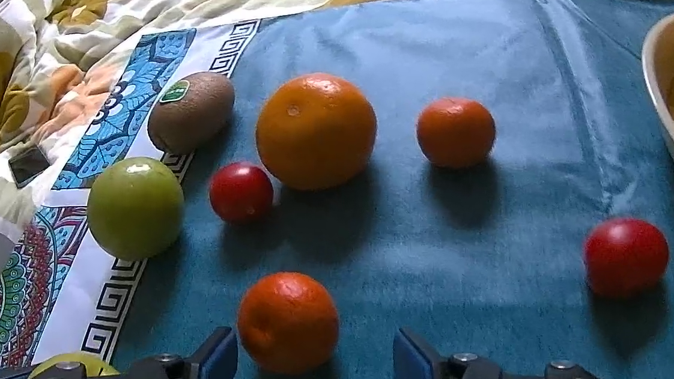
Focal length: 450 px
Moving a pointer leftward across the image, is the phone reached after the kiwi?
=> yes
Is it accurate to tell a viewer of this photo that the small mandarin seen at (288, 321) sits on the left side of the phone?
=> no
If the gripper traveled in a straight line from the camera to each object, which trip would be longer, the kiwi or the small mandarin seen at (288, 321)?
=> the kiwi
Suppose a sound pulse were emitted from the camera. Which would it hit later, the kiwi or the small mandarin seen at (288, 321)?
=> the kiwi
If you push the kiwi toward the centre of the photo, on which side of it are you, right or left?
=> left
